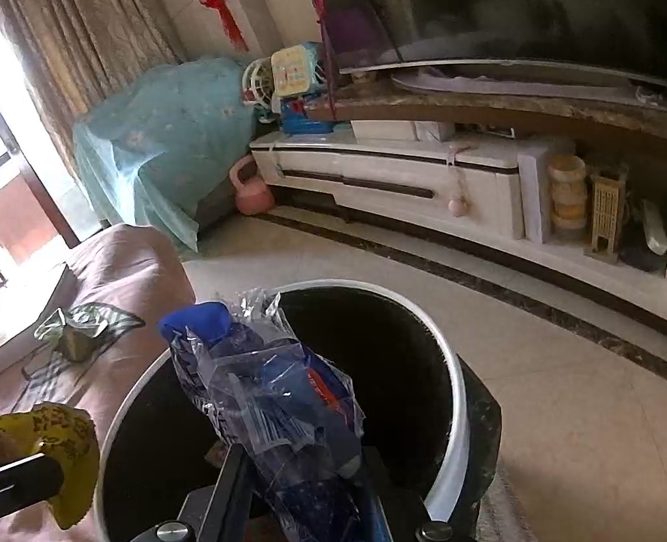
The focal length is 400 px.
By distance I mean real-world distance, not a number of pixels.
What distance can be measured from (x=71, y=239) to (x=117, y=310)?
245.1cm

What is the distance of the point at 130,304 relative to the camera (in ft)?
1.219

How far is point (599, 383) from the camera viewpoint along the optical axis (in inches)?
25.24

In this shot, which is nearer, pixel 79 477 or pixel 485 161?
pixel 79 477

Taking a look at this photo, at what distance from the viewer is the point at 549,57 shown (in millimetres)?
746

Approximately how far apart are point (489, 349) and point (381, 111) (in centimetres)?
65.9

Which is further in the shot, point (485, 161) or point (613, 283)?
point (485, 161)

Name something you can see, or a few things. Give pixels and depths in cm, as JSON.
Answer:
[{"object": "yellow wrapper", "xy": [50, 433], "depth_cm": 13.4}, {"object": "blue tissue pack wrapper", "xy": [285, 420], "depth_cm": 10.3}, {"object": "book", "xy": [17, 335], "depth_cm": 37.4}]

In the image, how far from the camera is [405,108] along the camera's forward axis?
95.4 cm

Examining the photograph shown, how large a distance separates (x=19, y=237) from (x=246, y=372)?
3.993 metres

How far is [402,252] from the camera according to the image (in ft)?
3.915

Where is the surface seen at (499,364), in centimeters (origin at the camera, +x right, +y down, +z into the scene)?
(34.3, 17.9, 76.0)

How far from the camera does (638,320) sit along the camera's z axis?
0.711 meters

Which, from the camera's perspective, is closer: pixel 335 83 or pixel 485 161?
pixel 485 161

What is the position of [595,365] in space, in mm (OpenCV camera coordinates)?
(540, 161, 678)

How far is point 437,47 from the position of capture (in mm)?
974

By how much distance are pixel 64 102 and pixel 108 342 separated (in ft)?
7.697

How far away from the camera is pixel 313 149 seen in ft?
4.336
